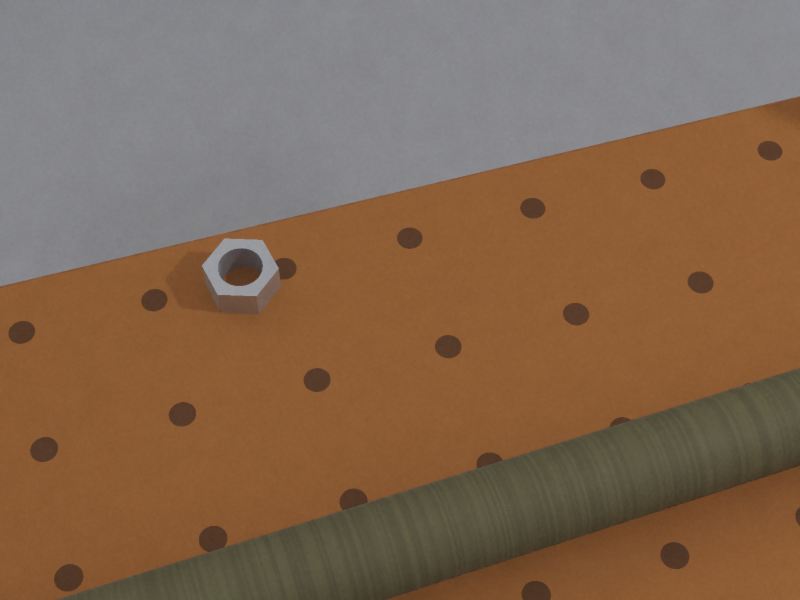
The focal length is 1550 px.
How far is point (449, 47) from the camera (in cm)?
166.2
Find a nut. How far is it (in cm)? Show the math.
Position in the image: (238, 258)
Edges: (204, 276), (279, 276)
Size in the image = 279 - 204 = 75 px
Actual size ≈ 2.1 cm
Depth = focal length · actual size / size in the image = 1550 · 2.1 / 75 = 43.4 cm
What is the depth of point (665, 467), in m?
0.398
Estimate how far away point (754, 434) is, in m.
0.403
